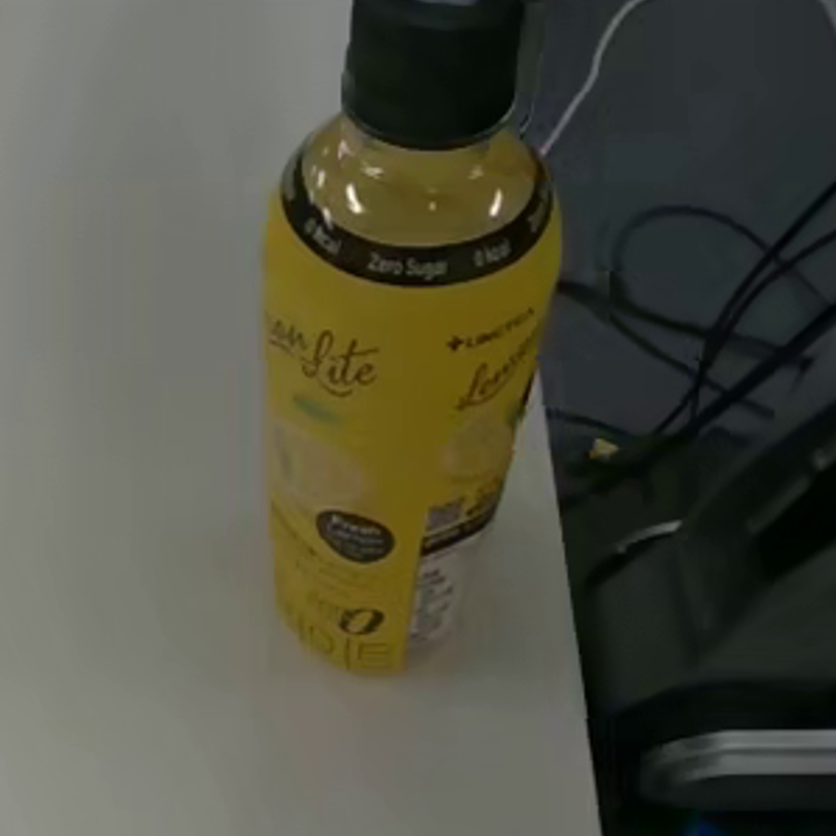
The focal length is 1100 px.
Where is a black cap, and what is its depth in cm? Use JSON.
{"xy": [429, 46], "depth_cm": 17.9}
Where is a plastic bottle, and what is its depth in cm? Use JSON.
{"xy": [409, 275], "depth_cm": 20.6}
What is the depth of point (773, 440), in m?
0.675
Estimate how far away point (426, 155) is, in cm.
19.7
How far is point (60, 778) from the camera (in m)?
0.325
